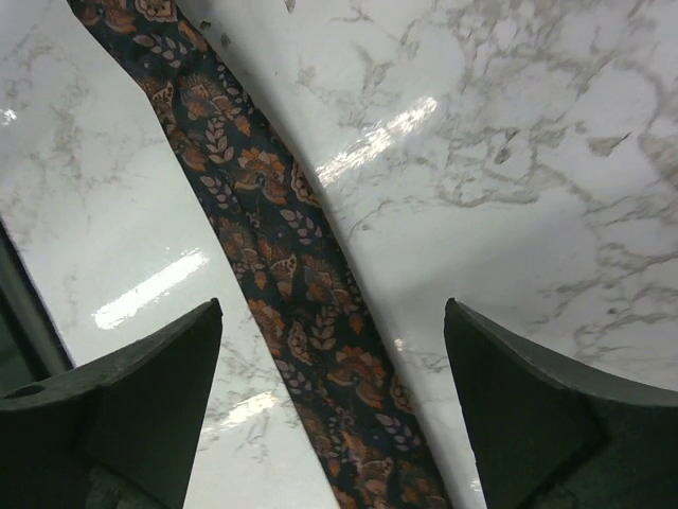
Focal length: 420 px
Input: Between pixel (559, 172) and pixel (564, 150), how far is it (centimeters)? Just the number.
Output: 0.7
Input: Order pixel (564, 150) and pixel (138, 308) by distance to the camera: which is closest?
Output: pixel (564, 150)
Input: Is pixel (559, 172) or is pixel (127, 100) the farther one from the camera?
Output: pixel (127, 100)
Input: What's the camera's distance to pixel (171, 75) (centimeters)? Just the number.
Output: 16.3
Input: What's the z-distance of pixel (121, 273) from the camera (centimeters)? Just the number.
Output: 21.8
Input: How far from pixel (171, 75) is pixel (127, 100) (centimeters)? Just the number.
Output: 5.0
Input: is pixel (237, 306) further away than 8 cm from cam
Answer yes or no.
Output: Yes
